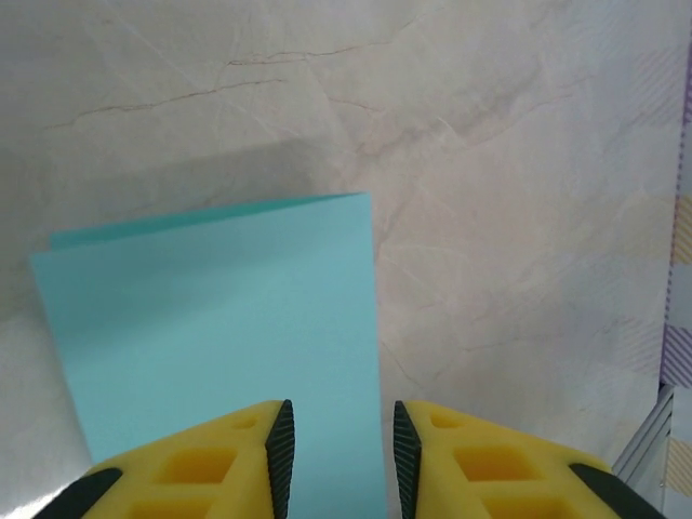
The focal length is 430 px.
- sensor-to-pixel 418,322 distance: 21 centimeters
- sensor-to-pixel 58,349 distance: 11 centimeters
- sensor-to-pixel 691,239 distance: 53 centimeters
